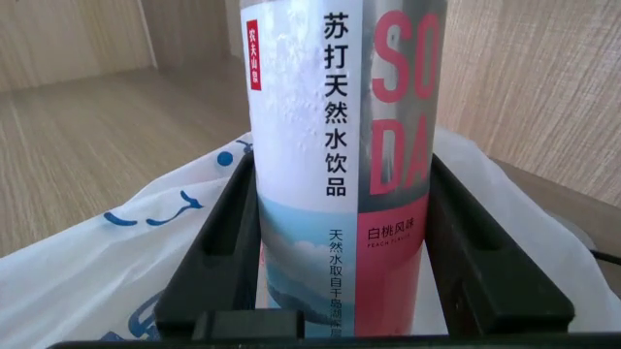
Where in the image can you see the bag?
(115,241)

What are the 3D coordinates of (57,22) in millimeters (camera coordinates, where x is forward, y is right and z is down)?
(432, -344, -207)

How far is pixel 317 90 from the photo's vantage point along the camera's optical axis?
71 millimetres

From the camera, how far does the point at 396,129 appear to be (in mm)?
76

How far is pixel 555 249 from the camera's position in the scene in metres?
0.218

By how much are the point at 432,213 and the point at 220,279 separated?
2.57 inches

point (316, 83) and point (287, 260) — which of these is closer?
point (316, 83)

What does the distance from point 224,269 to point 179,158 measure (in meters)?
0.254

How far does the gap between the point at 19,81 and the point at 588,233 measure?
0.660 m

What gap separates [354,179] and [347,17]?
3.6cm

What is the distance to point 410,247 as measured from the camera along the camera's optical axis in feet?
0.307

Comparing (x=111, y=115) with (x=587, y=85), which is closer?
(x=587, y=85)

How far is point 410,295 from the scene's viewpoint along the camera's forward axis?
0.103 m

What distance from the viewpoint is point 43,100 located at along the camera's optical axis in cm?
41.5

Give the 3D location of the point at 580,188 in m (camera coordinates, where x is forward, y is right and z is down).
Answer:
(0.274, 0.238, 0.013)

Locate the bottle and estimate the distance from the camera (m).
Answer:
(345, 166), 0.076 m

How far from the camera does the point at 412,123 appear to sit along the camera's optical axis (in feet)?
0.255

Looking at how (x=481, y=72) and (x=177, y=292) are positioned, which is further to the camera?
(x=481, y=72)

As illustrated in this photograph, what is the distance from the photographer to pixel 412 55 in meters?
0.071
